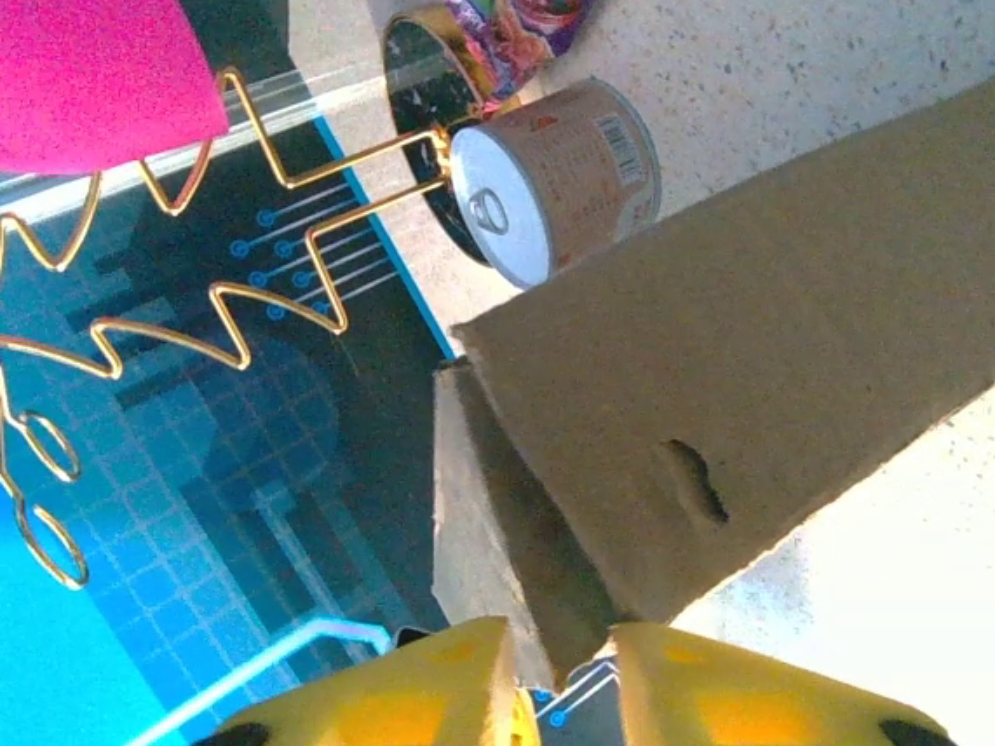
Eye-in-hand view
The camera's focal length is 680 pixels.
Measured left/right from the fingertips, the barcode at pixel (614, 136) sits 0.020 m to the right.
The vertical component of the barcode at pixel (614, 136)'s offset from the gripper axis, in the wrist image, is 0.044 m up.
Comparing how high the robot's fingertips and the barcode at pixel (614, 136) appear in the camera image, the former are lower.
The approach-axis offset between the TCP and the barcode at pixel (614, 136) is 0.231 m.
